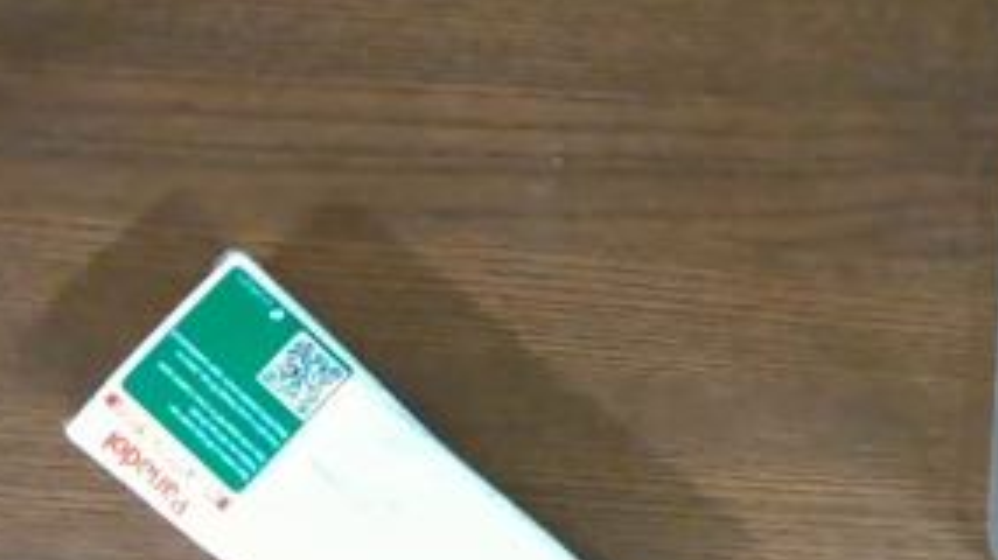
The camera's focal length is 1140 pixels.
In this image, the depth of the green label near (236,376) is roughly 22.9 cm.
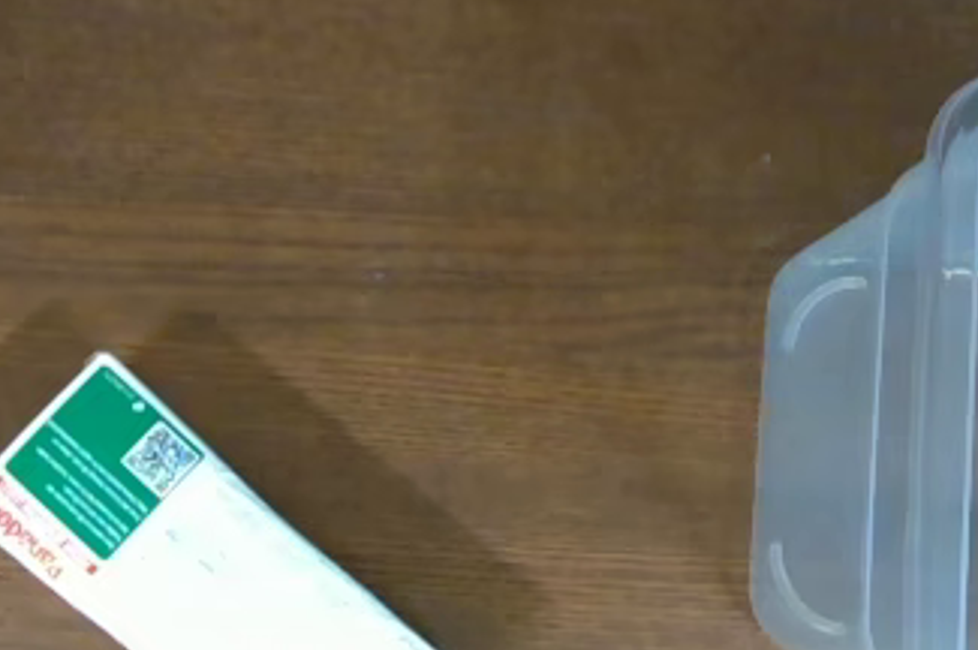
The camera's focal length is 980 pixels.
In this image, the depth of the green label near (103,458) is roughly 22.9 cm.
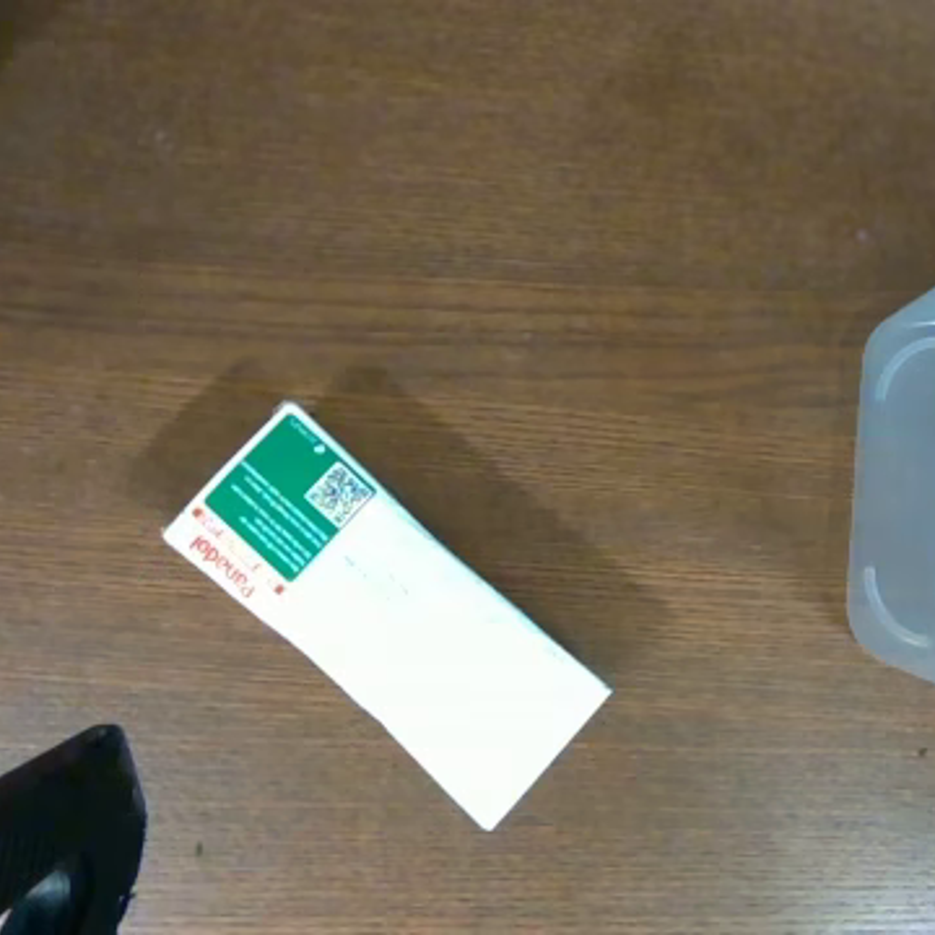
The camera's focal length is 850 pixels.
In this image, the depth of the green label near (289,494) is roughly 22.9 cm.
